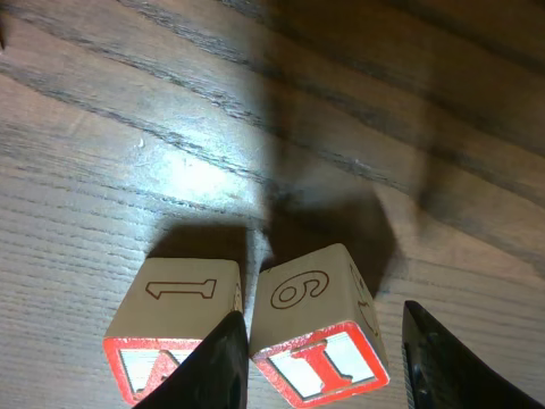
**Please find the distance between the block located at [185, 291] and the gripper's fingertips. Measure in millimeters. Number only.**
38

